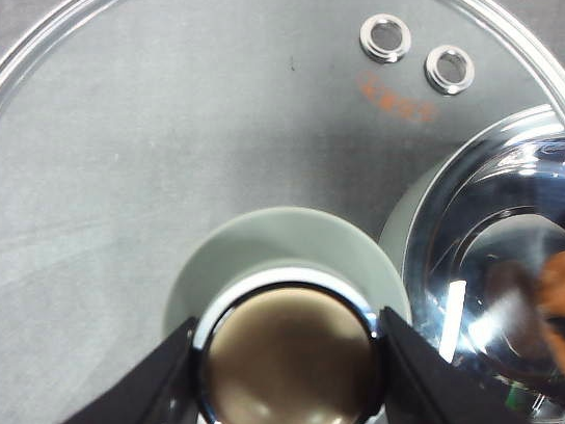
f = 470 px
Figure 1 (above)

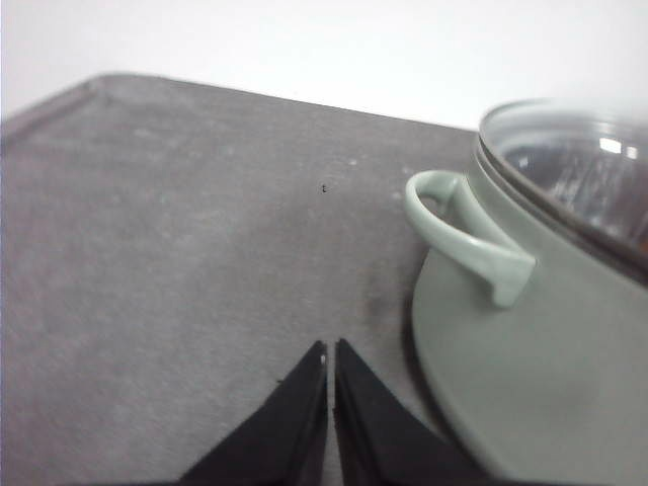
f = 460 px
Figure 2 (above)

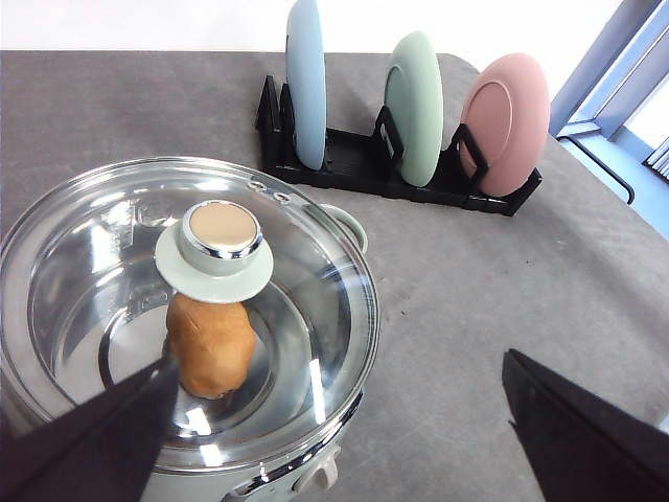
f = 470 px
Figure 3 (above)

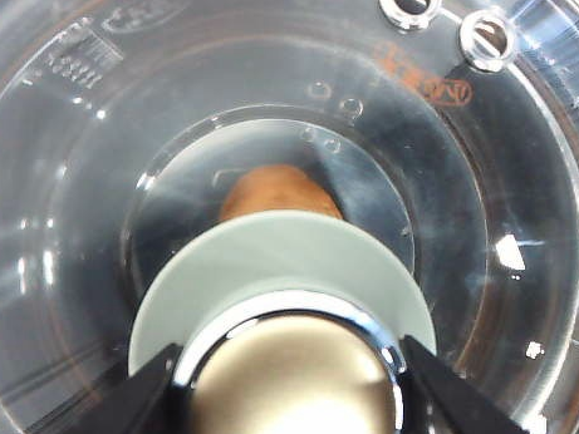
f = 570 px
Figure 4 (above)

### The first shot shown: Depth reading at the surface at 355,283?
11.0 cm

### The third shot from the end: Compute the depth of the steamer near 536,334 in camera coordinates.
17.7 cm

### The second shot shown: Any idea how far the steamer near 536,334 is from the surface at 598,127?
20.1 cm

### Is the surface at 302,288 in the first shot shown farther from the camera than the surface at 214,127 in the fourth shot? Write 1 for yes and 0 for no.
0

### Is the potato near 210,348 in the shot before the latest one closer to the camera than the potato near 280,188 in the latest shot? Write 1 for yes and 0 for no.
0

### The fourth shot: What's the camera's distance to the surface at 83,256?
24.5 cm

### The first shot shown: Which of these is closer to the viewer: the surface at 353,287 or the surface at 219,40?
The surface at 353,287

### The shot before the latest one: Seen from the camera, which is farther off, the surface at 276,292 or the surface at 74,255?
The surface at 276,292

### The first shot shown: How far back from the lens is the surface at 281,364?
8.4 cm

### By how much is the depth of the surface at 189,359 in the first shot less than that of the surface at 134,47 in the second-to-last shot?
63.4 cm

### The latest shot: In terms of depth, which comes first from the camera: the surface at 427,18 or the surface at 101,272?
The surface at 427,18

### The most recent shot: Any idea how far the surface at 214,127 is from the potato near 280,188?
5.4 cm

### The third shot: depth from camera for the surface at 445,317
56.9 cm

